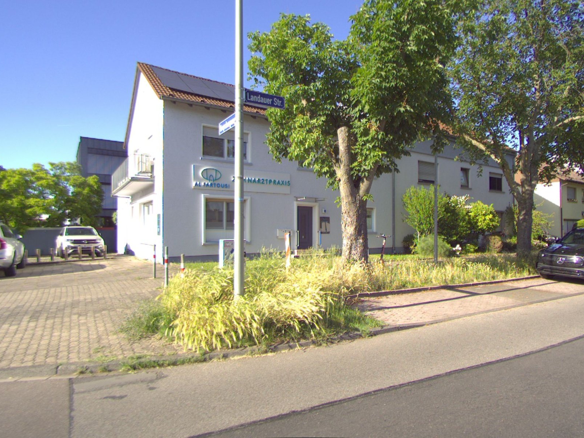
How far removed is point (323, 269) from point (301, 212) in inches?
427

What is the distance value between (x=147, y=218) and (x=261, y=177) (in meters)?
6.28

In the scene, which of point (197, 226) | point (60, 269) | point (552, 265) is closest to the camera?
point (552, 265)

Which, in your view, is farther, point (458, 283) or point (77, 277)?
point (77, 277)

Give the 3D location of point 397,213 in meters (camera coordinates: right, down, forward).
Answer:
(6.23, -0.30, 20.81)

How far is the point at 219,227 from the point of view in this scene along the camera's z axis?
1535 cm

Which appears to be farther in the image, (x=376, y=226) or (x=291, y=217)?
(x=376, y=226)

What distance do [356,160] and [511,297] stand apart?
4.82 m

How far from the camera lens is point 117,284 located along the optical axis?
30.1 ft

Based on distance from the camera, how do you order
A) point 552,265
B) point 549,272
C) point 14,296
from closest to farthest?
1. point 14,296
2. point 552,265
3. point 549,272

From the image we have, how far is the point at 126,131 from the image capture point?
20.7 meters

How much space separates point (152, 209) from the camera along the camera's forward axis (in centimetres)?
1470

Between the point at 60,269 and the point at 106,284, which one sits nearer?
the point at 106,284

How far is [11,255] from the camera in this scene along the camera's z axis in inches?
495

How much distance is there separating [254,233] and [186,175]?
3.74 m

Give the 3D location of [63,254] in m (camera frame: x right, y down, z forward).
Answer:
(-10.29, 1.53, 16.77)

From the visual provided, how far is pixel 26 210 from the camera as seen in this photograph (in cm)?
2361

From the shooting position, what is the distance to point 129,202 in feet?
65.5

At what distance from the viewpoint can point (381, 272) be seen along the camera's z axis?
881cm

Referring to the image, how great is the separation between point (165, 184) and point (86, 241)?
22.6 ft

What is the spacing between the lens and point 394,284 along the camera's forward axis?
8585mm

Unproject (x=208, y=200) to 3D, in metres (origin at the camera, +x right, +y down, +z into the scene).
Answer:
(-3.45, -0.73, 15.16)

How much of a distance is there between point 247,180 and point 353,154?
24.4 feet
